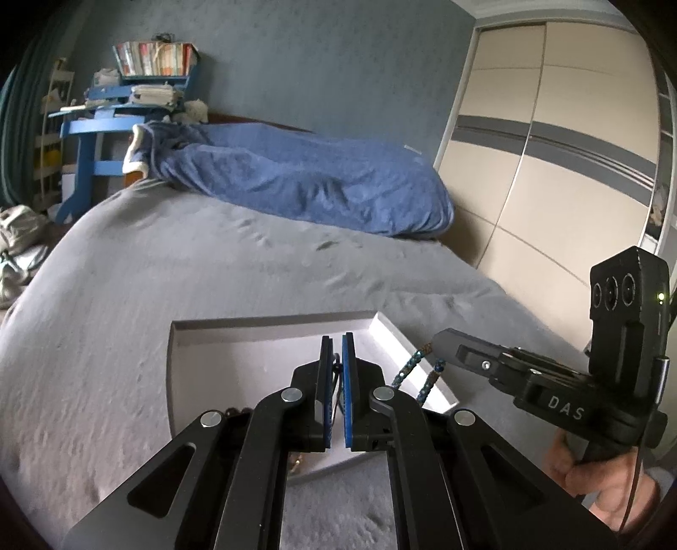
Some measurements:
camera-nearest of pixel [458, 341] and pixel [430, 202]:
Pixel [458, 341]
the shallow white cardboard tray near [271, 334] depth (from camera):
31.8cm
